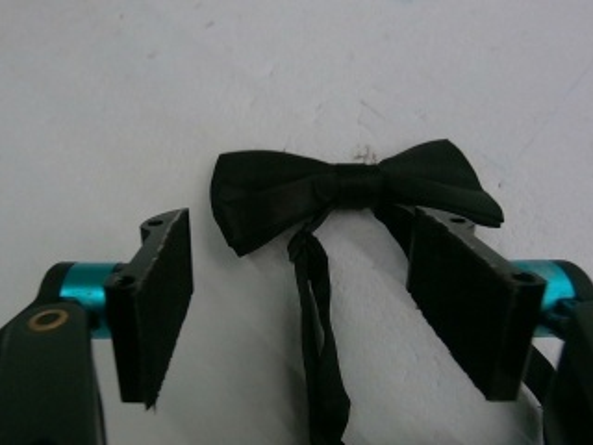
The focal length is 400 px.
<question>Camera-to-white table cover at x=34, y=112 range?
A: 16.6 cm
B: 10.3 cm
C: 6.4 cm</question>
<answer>A</answer>
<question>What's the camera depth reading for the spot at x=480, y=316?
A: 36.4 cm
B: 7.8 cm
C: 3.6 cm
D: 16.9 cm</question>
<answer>B</answer>
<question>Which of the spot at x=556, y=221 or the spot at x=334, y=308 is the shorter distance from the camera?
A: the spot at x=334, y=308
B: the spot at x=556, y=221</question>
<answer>A</answer>
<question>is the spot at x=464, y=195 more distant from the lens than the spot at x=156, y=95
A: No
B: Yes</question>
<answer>A</answer>
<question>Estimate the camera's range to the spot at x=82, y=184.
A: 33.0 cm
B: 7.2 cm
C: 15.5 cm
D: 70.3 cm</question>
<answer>C</answer>
